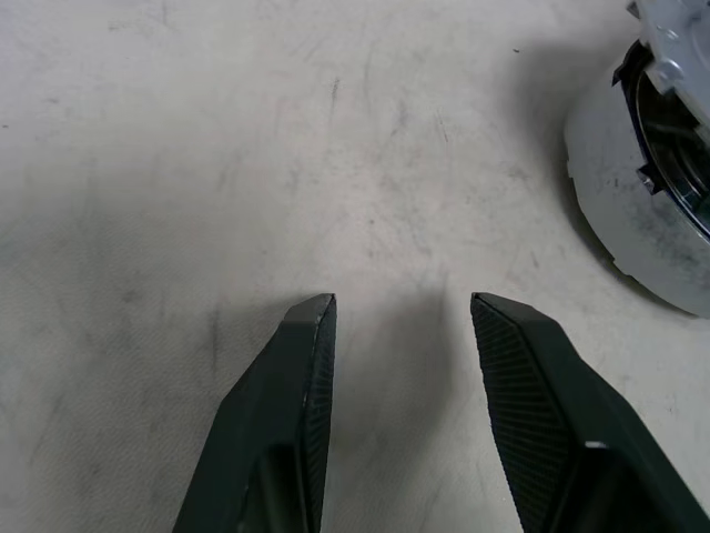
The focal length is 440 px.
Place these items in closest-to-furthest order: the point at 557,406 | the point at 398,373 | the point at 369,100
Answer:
the point at 557,406, the point at 398,373, the point at 369,100

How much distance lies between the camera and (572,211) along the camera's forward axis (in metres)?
0.141

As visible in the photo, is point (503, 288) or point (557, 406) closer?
point (557, 406)

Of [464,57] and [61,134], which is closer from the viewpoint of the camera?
[61,134]

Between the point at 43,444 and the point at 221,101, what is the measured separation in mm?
94

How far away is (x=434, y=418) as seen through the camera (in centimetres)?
10.1

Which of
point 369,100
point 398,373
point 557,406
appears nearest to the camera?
point 557,406

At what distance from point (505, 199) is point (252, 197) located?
7.7 centimetres

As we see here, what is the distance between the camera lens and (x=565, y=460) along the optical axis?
2.38 inches

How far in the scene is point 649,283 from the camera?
12.8 cm

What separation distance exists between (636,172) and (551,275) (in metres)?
0.036

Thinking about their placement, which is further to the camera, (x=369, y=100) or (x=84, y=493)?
(x=369, y=100)

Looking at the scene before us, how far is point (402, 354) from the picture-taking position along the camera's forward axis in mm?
106

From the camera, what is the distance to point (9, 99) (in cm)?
10.9

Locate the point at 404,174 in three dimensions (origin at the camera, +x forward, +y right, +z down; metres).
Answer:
(0.129, 0.015, -0.029)

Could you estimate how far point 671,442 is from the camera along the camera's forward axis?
0.117 meters

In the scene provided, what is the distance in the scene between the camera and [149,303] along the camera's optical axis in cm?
9.8

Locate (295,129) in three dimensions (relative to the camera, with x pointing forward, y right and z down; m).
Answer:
(0.126, -0.017, -0.041)

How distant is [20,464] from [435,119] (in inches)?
5.41

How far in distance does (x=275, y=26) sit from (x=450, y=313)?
10.7cm

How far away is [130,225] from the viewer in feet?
0.341

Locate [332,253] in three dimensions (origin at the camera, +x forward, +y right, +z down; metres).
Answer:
(0.113, -0.006, -0.005)
